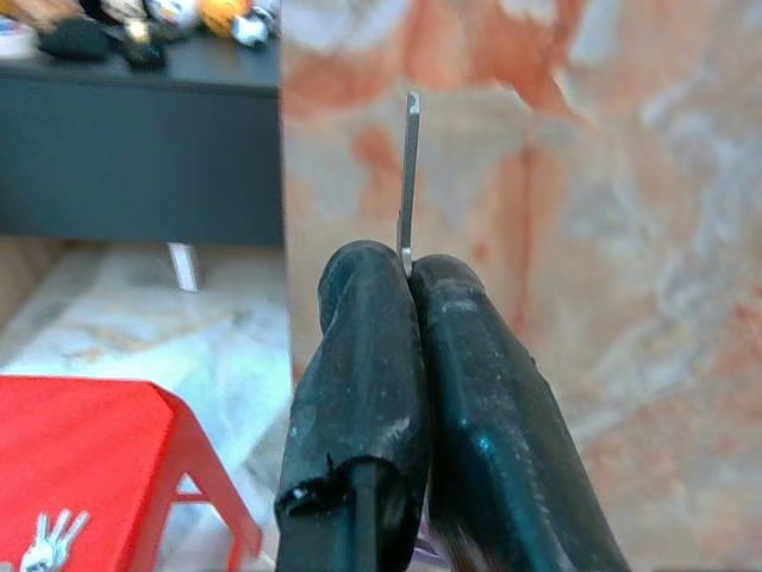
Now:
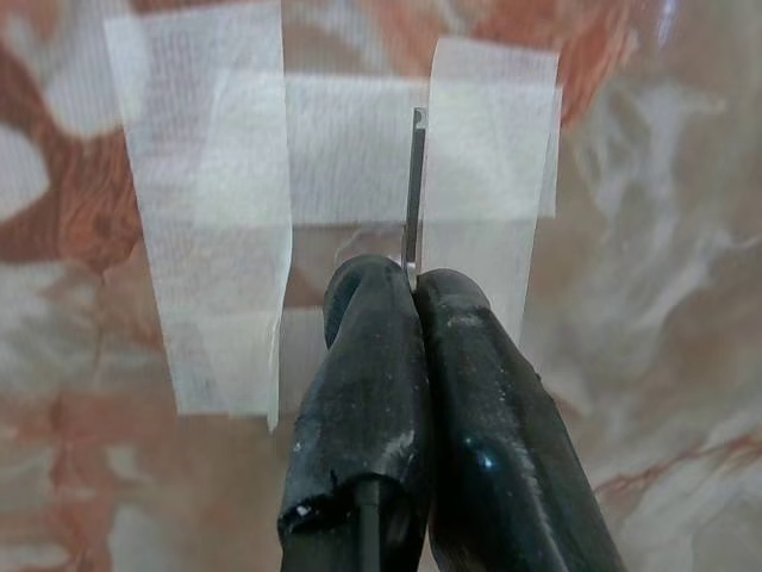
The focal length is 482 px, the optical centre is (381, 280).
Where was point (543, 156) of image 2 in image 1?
out of view
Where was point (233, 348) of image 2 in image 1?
out of view
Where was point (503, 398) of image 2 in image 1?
on the gripper
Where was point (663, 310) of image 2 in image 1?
out of view
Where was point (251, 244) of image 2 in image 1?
out of view
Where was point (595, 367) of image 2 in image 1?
out of view
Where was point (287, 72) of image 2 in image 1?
out of view
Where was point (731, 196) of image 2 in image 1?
out of view
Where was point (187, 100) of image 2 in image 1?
out of view
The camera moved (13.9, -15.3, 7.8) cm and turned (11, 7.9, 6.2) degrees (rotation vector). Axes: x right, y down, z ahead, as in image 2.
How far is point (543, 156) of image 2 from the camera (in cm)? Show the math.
In image 1: out of view, so can't triangulate
Estimated depth: about 13.2 cm
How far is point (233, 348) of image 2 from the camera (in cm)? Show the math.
In image 1: out of view, so can't triangulate
Estimated depth: about 13.2 cm
